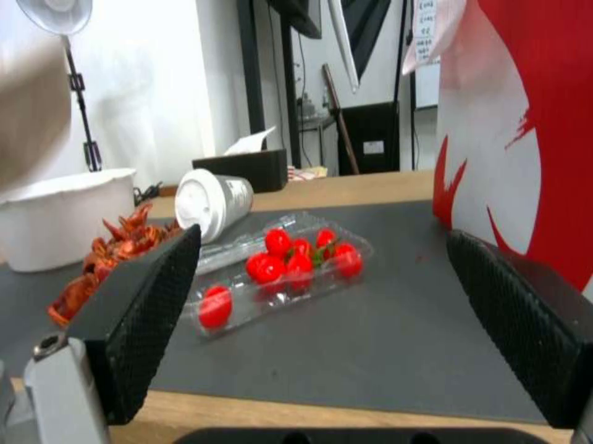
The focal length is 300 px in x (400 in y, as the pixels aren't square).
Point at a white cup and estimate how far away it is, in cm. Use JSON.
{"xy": [210, 201], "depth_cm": 45.5}
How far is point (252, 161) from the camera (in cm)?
77.1
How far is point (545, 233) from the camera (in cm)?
22.0
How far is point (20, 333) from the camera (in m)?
0.329
